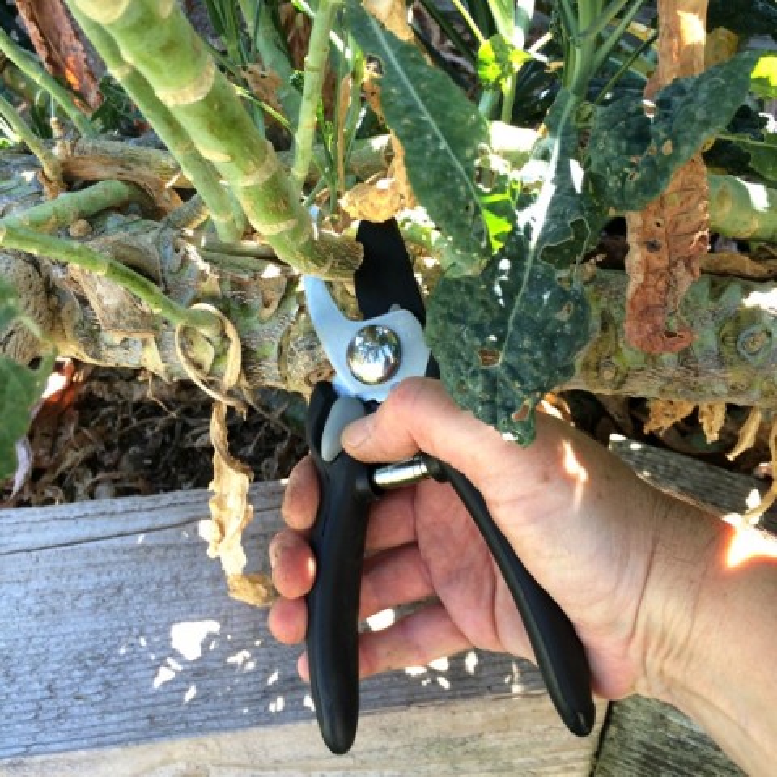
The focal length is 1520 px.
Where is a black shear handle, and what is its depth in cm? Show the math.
Pixel: (335, 581)
Endpoints: (329, 384), (339, 753)
Size in the image = sqrt((339 - 329)^2 + (753 - 384)^2) = 369 px
Physical size: about 13.7 cm
Distance from the camera = focal length * physical size / size in the image = 1520 * 13.7 / 369 = 56.4 cm
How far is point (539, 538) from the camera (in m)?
0.529
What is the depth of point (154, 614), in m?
0.640
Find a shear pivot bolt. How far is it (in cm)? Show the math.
Pixel: (374, 355)
Endpoints: (366, 384), (381, 326)
Size in the image = sqrt((381 - 366)^2 + (384 - 326)^2) = 60 px
Physical size: about 2.1 cm
Distance from the camera = focal length * physical size / size in the image = 1520 * 2.1 / 60 = 53.2 cm
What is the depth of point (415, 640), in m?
0.609
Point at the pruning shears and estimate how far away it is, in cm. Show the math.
Pixel: (363, 483)
Endpoints: (358, 230), (572, 730)
Size in the image = sqrt((572 - 358)^2 + (730 - 230)^2) = 544 px
Physical size: about 19.5 cm
Distance from the camera = focal length * physical size / size in the image = 1520 * 19.5 / 544 = 54.5 cm
